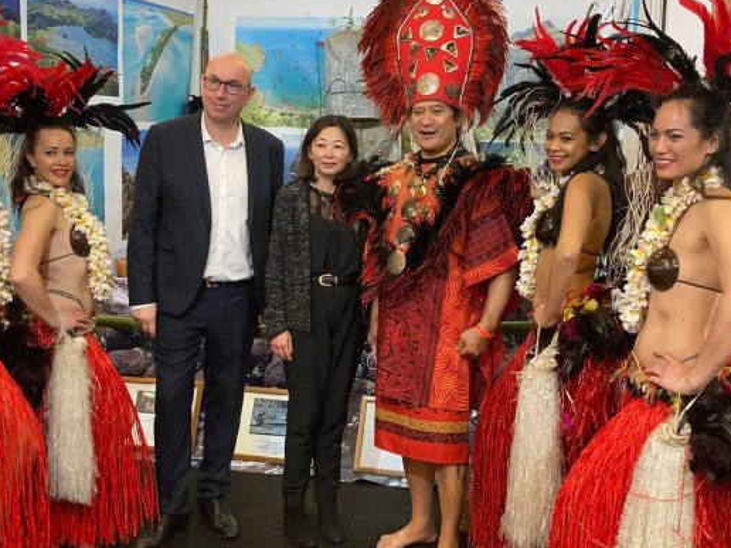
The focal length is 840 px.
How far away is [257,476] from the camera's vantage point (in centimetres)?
383

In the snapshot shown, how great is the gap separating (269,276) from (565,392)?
1.09 meters

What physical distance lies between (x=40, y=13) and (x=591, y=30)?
2650mm

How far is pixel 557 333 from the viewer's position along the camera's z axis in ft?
8.59

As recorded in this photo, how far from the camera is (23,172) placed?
286cm

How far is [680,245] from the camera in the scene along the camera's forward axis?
7.15ft

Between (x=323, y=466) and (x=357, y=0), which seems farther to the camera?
(x=357, y=0)

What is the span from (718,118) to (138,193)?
75.4 inches

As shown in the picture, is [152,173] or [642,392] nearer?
[642,392]

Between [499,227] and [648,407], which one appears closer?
[648,407]

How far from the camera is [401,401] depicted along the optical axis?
2.91 meters

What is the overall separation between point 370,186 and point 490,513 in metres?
1.17

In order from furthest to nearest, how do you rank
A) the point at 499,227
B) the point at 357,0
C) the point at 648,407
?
the point at 357,0 > the point at 499,227 > the point at 648,407

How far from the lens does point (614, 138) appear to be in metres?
2.68

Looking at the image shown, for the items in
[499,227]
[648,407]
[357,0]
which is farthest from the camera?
[357,0]

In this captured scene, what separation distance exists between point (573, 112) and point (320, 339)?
116 cm

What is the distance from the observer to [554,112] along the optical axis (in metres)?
2.68

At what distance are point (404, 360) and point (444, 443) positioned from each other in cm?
31

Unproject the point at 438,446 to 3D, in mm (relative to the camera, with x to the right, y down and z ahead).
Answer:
(244, 581, 2854)

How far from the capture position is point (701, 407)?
211 cm

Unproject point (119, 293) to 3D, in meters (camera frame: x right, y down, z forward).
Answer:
(-1.40, 0.11, 4.72)

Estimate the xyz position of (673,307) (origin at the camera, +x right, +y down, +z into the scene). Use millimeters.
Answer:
(791, 86, 2191)

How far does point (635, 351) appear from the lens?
2304mm
